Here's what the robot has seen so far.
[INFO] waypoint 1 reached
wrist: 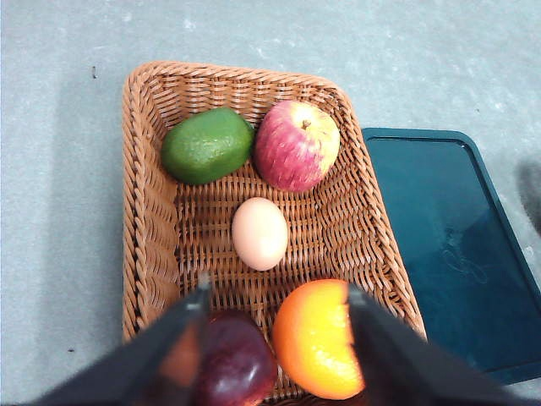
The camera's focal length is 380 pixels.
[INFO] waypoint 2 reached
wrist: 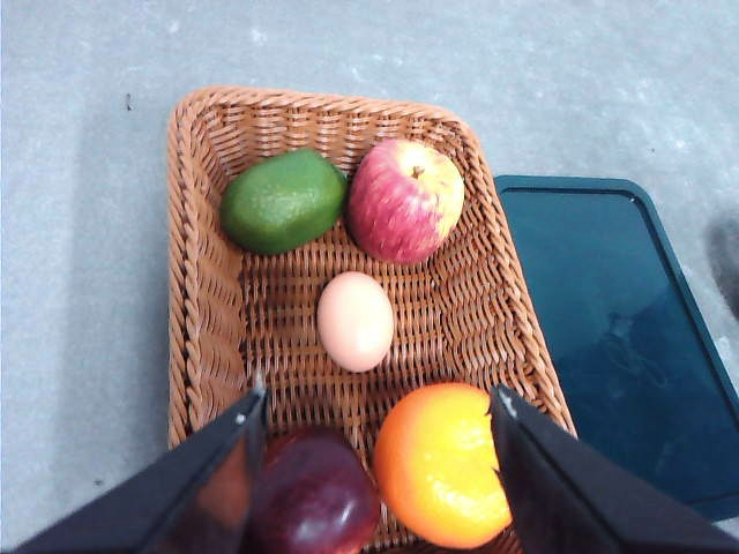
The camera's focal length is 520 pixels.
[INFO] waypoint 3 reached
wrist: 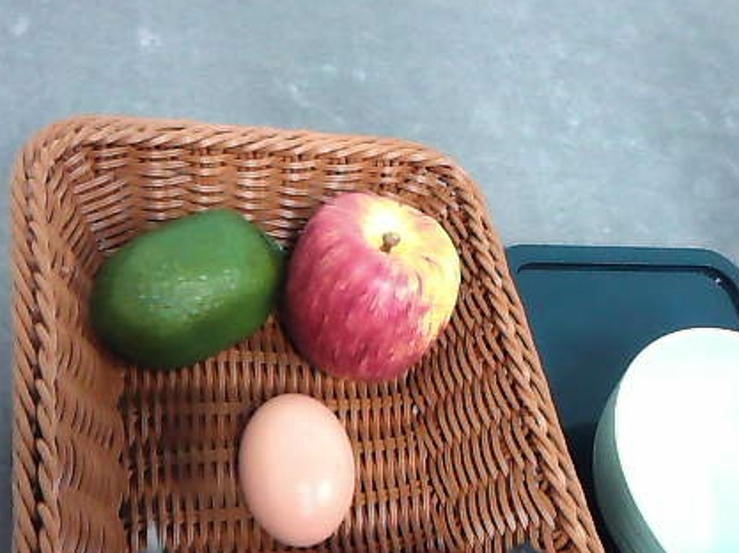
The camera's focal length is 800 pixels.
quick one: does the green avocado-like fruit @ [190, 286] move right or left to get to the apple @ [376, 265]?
right
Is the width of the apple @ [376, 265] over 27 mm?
Yes
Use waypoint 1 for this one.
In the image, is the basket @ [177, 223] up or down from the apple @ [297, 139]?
down
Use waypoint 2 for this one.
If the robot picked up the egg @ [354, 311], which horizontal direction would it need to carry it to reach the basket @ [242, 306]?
left
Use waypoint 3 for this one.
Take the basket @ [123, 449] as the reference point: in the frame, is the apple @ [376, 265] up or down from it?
up
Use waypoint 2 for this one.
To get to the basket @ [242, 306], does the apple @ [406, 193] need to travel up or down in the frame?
down
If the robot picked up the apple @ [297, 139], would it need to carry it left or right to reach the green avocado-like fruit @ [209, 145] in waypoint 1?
left
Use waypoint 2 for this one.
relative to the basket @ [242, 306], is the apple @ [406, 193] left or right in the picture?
right
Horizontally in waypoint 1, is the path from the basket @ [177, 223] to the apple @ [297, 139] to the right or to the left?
right
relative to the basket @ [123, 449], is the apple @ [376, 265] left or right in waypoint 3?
right
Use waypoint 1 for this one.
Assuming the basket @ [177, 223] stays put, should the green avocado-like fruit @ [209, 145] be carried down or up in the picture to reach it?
down
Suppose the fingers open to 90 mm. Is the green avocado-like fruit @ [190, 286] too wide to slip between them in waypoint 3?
No
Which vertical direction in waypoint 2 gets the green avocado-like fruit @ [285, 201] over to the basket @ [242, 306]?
down
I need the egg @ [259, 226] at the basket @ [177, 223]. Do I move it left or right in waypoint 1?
left
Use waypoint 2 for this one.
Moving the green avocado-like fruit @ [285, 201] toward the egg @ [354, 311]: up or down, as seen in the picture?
down
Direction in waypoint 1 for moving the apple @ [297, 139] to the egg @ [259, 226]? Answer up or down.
down
